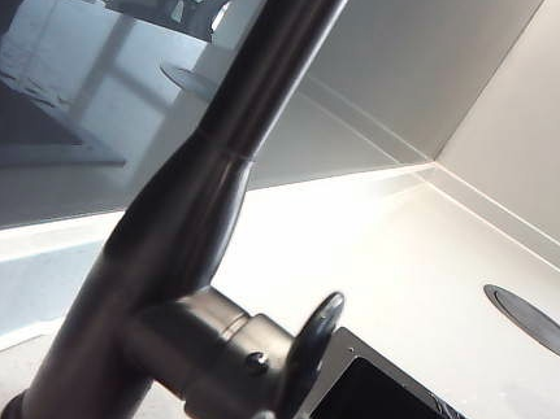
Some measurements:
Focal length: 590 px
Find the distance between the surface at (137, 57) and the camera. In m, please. around 0.282 m
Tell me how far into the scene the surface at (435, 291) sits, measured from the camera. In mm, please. around 689 mm
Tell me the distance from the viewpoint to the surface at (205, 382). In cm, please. around 20.5 cm
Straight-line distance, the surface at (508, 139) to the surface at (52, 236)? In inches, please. around 46.2 in
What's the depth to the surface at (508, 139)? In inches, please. around 49.9 in
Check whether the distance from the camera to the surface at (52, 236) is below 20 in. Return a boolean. true
